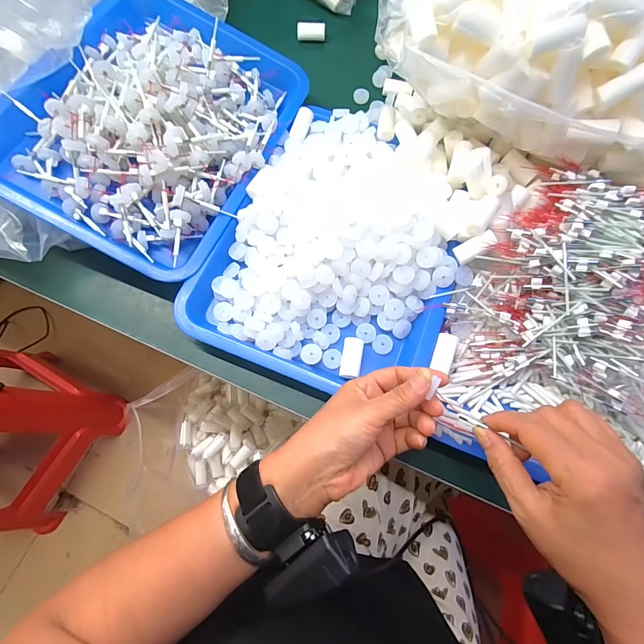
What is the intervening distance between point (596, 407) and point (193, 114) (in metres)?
0.509

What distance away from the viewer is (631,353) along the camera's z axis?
1.022 ft

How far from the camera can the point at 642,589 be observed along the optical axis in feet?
0.674

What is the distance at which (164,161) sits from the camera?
1.179 ft

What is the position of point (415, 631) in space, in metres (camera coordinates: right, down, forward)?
(0.090, 0.298, 0.343)

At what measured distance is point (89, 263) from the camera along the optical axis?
0.431m

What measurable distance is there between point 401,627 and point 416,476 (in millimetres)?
148

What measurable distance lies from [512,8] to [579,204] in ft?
0.576

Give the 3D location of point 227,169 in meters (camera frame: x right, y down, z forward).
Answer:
(-0.106, -0.170, 0.400)

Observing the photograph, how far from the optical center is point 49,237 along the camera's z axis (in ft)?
1.315

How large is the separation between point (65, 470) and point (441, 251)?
3.512 feet

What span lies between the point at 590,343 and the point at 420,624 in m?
0.321

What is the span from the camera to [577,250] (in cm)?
33.1

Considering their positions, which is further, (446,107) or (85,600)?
(446,107)

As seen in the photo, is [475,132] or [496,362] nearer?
[496,362]

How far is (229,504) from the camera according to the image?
260 millimetres

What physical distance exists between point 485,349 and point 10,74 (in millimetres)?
596

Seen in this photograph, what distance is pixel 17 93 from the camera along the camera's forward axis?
38.0 centimetres

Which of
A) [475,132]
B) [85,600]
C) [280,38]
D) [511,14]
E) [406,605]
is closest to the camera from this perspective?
[85,600]

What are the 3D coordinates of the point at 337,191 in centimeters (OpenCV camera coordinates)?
(1.7, -14.4, 39.5)

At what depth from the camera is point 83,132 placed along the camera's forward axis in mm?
358

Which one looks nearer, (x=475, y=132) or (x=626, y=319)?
(x=626, y=319)

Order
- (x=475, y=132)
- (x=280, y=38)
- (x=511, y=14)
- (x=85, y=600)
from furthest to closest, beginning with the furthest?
(x=280, y=38) > (x=475, y=132) > (x=511, y=14) > (x=85, y=600)
